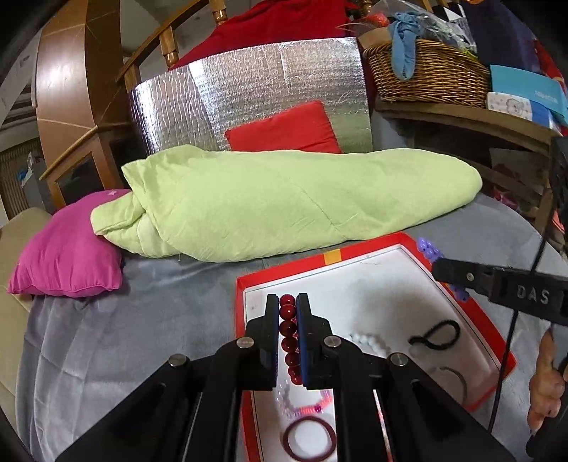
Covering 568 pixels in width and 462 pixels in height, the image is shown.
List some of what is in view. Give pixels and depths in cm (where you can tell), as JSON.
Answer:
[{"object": "white bead bracelet", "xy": [369, 343]}, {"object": "black hair tie", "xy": [438, 332]}, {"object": "wicker basket", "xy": [430, 73]}, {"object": "rolled light-green quilt", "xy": [284, 203], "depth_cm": 33.5}, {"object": "pink bead bracelet", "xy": [309, 407]}, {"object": "silver foil panel", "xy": [249, 103], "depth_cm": 73.9}]

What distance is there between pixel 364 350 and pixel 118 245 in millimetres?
459

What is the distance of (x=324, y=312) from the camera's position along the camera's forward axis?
10.02 inches

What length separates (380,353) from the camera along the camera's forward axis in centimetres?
18.9

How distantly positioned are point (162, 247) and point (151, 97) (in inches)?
29.42

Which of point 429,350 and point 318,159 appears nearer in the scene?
point 429,350

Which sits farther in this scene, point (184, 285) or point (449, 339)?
point (184, 285)

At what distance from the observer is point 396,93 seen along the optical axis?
53.2 cm

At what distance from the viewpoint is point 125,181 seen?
2.197 ft

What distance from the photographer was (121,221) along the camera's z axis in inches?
12.96

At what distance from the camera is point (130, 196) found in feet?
1.187

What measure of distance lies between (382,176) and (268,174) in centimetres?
20.3

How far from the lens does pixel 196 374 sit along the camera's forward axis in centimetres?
6.6

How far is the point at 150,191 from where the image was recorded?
33.2 cm

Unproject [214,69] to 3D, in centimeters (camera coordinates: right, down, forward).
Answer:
(-27.2, -69.0, 62.5)

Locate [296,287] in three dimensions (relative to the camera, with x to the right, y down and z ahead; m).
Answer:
(0.018, 0.060, 0.298)

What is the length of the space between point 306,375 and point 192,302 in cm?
30.4

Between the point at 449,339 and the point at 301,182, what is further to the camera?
the point at 301,182
